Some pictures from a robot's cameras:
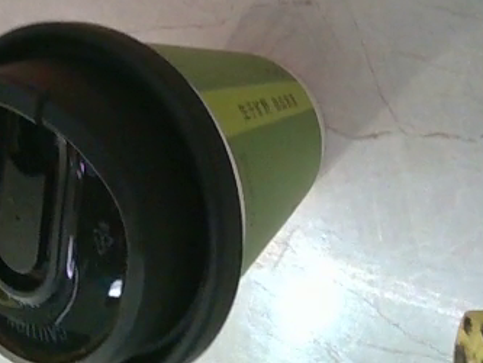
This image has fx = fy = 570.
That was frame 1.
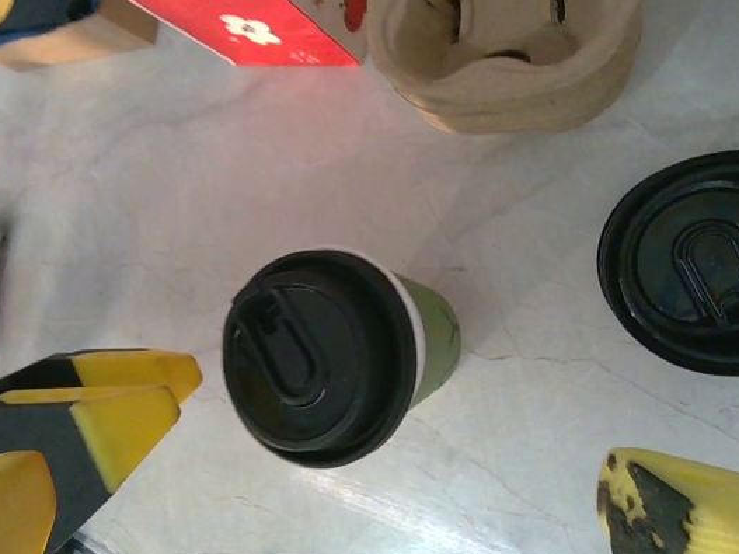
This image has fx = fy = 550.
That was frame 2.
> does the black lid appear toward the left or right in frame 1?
left
